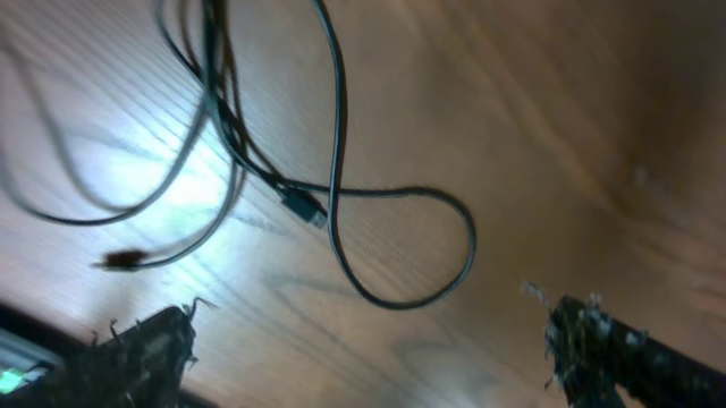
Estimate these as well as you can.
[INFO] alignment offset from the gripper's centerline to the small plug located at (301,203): 0.048 m to the left, 0.051 m down
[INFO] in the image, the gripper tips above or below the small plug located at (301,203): below
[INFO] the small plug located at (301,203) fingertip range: 0.205 m
